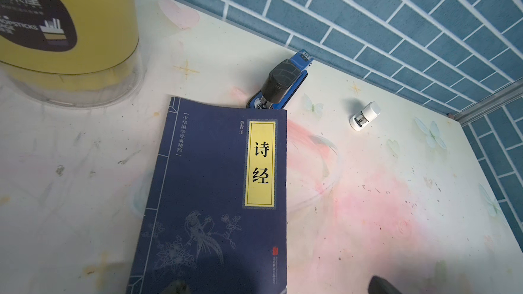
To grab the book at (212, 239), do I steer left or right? Left
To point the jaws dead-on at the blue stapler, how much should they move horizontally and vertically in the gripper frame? Right by 0.3 inches, up by 2.8 inches
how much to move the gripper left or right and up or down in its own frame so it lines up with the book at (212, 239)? Left by 2.4 inches, down by 1.9 inches
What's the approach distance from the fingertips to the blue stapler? 7.5 inches
